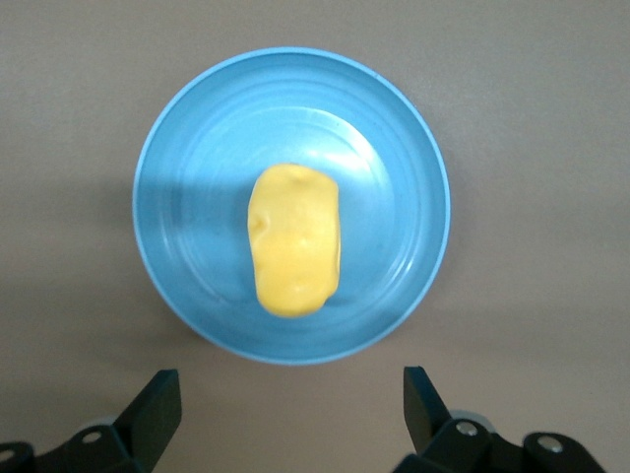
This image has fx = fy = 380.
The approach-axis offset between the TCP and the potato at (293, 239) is 5.2cm.
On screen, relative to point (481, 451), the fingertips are higher.
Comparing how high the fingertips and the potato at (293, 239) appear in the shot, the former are lower.
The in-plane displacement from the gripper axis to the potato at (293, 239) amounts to 0.2cm to the left and 5.3cm up.
